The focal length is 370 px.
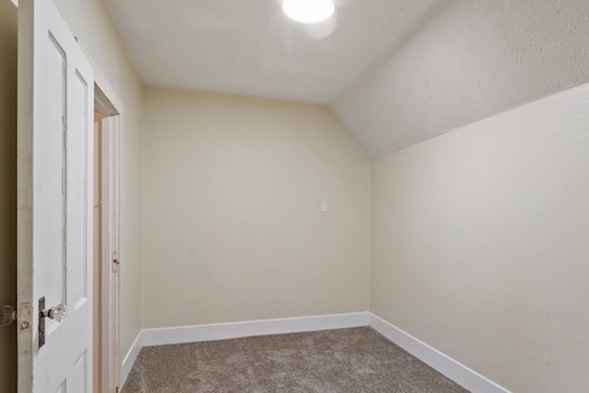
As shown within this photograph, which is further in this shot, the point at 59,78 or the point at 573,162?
the point at 573,162

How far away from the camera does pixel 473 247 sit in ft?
8.28

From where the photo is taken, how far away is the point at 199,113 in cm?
372

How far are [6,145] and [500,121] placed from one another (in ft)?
8.20

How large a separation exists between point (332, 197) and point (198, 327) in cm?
190

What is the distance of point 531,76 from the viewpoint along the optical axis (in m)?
2.00

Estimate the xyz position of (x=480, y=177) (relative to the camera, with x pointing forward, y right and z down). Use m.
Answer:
(2.50, 1.29, -0.13)

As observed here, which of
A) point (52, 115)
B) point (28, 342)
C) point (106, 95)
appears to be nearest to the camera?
point (28, 342)

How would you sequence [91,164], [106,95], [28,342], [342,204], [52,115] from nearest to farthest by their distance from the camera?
[28,342]
[52,115]
[91,164]
[106,95]
[342,204]

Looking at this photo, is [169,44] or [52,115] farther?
[169,44]

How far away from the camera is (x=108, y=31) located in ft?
7.62

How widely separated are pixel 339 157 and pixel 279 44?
1677 millimetres

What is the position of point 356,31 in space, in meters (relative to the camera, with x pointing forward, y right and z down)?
(2.43, 0.41, -1.05)

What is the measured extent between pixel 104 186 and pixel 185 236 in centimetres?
123

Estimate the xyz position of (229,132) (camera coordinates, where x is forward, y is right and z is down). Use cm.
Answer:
(378, -63, -63)

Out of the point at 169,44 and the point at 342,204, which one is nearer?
the point at 169,44

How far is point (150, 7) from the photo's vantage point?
2.27 m

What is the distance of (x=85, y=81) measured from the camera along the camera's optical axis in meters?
1.63

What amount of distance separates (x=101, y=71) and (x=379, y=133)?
2.39 m

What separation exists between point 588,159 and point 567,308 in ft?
2.52

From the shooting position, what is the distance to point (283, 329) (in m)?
3.80

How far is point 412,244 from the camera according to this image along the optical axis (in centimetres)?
328

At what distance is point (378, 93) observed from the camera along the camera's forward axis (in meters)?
3.19
